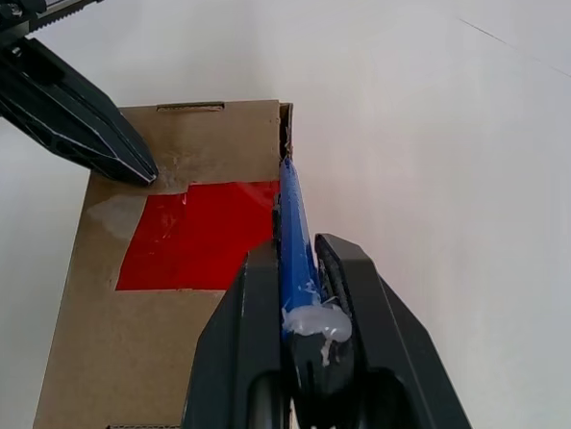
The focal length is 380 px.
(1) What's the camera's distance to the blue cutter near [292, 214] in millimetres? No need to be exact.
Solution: 95
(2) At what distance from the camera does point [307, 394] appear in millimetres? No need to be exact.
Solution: 58
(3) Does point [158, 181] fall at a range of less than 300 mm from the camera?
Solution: yes
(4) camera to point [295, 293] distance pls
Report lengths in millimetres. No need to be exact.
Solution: 67
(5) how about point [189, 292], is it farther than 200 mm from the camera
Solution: no
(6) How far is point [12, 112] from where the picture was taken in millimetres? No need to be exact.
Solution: 143
